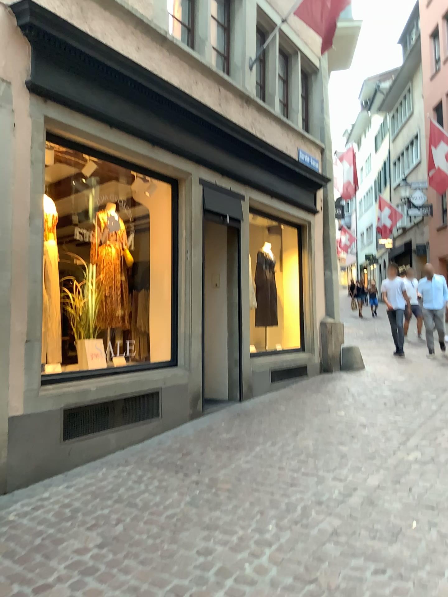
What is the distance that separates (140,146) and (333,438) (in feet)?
10.3

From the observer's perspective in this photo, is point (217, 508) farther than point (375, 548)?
Yes

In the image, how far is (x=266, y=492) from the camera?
3.28m

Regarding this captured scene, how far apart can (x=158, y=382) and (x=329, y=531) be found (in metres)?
2.40

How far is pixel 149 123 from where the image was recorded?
182 inches

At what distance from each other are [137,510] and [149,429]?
5.13ft

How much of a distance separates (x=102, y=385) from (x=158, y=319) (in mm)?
893

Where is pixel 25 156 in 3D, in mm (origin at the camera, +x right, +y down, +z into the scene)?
(-1424, -980, 3594)

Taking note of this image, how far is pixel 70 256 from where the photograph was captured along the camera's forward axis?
15.5 feet

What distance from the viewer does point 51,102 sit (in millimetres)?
3852

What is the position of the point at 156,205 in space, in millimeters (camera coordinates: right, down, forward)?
(-644, -838, 4809)

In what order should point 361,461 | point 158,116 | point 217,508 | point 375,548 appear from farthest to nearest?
point 158,116
point 361,461
point 217,508
point 375,548

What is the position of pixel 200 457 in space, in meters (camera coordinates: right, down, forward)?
(-0.18, 1.33, 4.02)

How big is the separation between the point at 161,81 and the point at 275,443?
3.46 m

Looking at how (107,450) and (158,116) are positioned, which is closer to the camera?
(107,450)

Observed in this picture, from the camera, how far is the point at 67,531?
2766 millimetres

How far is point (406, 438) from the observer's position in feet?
14.2

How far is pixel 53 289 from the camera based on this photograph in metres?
4.48

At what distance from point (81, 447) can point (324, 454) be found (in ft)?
6.34

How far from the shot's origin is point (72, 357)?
4516 millimetres

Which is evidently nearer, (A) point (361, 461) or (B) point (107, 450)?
(A) point (361, 461)

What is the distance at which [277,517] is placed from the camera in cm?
288

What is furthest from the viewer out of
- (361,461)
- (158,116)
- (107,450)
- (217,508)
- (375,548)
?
(158,116)
